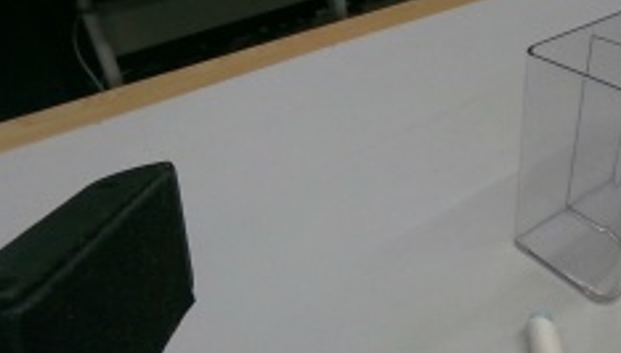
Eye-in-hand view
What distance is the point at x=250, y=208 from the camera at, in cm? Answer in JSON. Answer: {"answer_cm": 34.2}
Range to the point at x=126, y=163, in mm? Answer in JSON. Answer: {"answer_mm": 406}
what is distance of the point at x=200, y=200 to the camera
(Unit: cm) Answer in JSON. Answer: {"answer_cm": 35.7}
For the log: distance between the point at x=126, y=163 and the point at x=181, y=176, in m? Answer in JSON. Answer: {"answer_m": 0.048}
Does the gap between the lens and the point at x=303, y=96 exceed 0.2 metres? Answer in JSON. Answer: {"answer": true}
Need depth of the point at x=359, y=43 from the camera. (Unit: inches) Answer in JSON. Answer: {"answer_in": 20.6}
